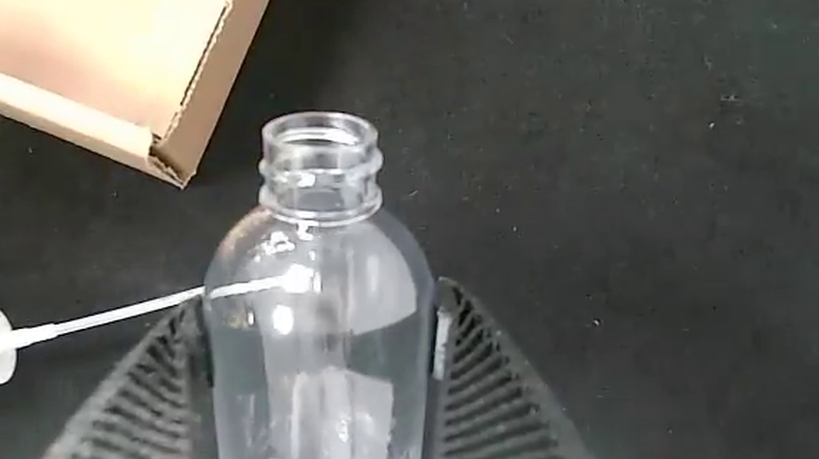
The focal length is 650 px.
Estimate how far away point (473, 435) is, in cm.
9.2
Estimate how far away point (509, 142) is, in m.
0.211
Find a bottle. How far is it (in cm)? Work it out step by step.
Pixel: (320, 326)
Opposite edges: (212, 346), (431, 346)
Size in the image = 431 - 212 = 219 px
Real size: about 4.1 cm
Distance from the camera = focal length * real size / size in the image = 650 * 4.1 / 219 = 12.2 cm
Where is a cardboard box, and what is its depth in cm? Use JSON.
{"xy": [90, 16], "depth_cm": 20.9}
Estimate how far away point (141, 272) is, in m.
0.203
